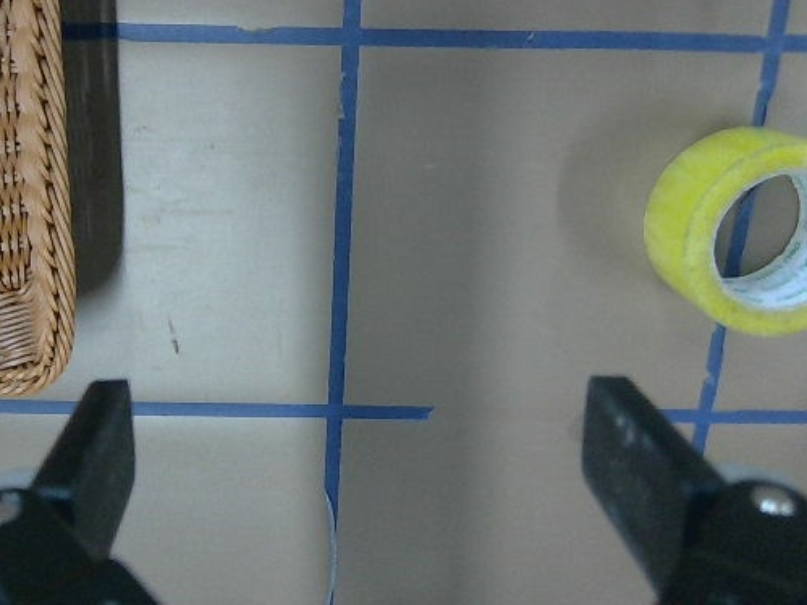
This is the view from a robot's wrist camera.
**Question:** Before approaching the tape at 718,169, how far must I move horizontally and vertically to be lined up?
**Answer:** 20.6 centimeters to the right, 1.1 centimeters up

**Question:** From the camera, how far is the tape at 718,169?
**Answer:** approximately 40.5 centimeters

